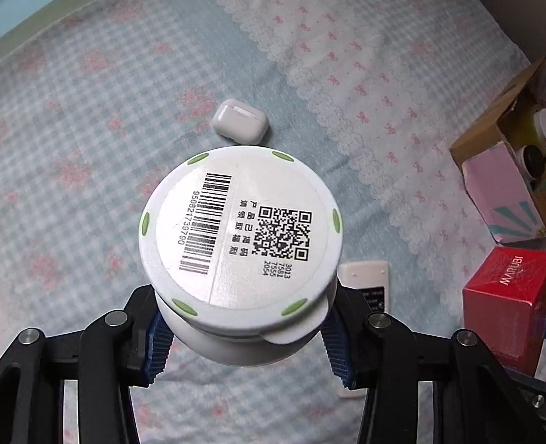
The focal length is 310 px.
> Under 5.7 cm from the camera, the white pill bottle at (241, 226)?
no
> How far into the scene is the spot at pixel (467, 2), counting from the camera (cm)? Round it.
45
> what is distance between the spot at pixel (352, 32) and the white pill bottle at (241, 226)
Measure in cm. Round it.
43
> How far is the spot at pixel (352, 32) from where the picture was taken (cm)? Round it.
38
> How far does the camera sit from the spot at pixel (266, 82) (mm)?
348
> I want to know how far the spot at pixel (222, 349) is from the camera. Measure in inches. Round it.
3
